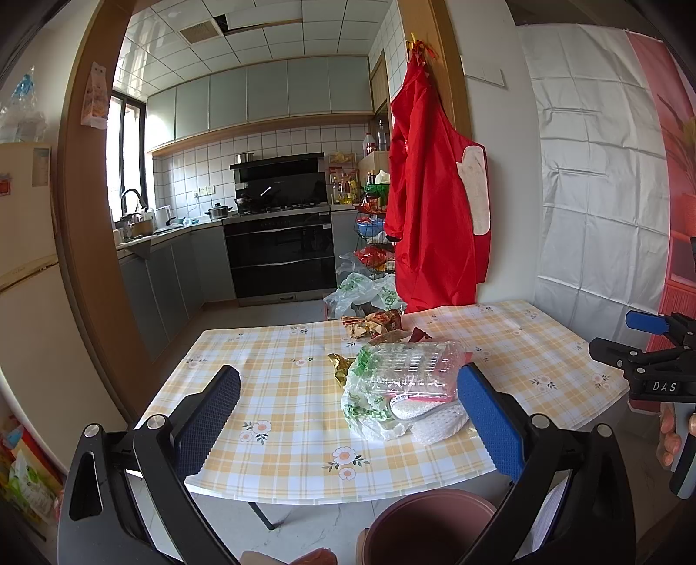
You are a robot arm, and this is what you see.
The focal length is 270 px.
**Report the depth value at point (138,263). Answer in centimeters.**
That's 122.8 cm.

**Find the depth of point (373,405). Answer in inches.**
Maybe 17.4 in.

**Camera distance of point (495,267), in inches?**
That's 33.5 in.

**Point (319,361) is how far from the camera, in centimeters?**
Approximately 66.1 cm.

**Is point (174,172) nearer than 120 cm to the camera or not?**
no

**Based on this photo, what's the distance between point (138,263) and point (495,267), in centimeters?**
Somewhere around 180.3 cm.

